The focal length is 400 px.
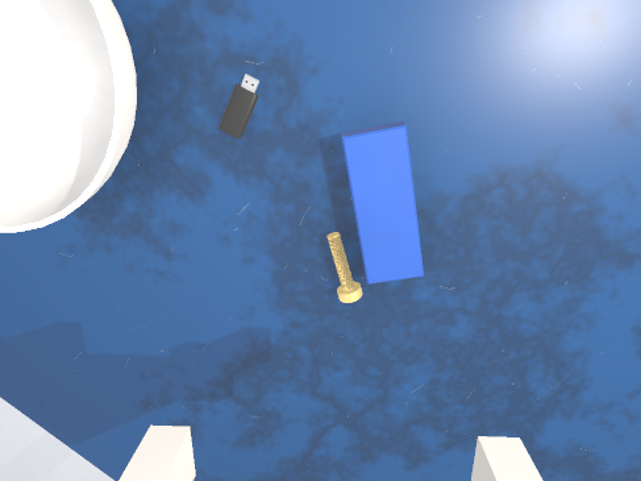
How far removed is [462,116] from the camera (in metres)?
0.216

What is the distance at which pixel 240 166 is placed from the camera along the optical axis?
234mm

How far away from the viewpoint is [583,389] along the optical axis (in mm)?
279

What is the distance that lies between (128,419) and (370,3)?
33.4cm

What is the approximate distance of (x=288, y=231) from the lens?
248 millimetres

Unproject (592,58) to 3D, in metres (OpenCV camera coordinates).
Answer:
(0.138, -0.092, 0.202)

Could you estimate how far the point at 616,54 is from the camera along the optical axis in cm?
20.1

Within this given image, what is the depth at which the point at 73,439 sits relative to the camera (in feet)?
1.081

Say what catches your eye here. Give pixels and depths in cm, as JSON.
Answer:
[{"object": "plug", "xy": [240, 107], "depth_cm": 21.7}, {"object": "bowl", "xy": [5, 74], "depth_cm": 21.9}, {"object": "block", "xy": [383, 202], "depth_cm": 21.7}, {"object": "bolt", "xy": [348, 285], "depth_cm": 24.7}]

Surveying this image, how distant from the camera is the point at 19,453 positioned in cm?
153.2

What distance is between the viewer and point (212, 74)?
21.6cm

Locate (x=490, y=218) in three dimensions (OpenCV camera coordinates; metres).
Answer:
(0.100, -0.013, 0.237)

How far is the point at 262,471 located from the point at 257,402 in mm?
71

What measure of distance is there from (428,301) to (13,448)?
1906mm
